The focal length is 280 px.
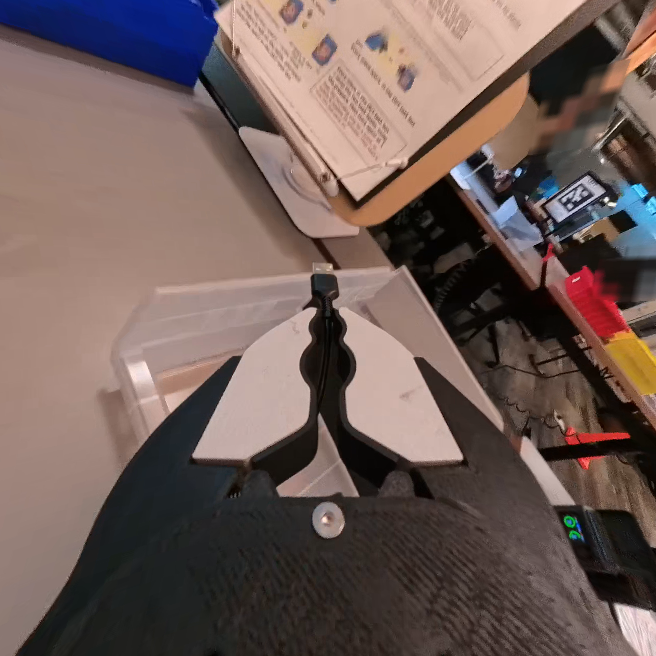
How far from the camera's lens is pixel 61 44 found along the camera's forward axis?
0.313 meters

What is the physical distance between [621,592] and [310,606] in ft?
2.060

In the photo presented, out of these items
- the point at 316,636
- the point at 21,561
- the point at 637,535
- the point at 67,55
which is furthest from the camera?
the point at 637,535

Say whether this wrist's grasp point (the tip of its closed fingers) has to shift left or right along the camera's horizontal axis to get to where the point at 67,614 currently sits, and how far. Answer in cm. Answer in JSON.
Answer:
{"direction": "left", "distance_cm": 4.0}

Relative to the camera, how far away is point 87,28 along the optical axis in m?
0.311

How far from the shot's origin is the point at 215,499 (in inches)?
2.23

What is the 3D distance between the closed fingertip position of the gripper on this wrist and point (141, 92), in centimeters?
43.9

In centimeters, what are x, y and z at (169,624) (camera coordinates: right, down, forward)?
(-2.2, 4.2, 3.9)

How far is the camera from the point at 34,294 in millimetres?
197

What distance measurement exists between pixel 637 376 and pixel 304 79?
1.763 meters

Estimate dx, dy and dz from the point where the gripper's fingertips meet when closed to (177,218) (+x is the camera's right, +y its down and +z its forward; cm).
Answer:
(-16.4, -11.1, 15.5)

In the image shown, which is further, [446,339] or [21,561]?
[446,339]

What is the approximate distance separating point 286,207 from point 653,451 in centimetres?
200.1

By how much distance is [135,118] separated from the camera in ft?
1.080

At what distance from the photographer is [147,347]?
183mm

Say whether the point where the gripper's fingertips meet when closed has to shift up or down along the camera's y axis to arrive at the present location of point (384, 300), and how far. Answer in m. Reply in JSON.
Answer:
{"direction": "up", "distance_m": 0.028}

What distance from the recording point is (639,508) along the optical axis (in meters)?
2.891

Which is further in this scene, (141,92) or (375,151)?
(141,92)

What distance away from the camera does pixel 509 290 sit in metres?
1.657

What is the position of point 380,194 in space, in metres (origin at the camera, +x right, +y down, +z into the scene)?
(0.061, -0.157, 0.324)

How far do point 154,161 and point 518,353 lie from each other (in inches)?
133.87

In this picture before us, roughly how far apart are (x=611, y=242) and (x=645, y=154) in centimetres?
225.6

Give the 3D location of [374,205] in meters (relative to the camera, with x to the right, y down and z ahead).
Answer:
(0.055, -0.146, 0.328)

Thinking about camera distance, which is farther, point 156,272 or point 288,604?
point 156,272

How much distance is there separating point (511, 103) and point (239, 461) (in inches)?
15.92

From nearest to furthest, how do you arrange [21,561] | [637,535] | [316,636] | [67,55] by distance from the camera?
[316,636], [21,561], [67,55], [637,535]

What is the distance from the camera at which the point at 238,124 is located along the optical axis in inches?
18.01
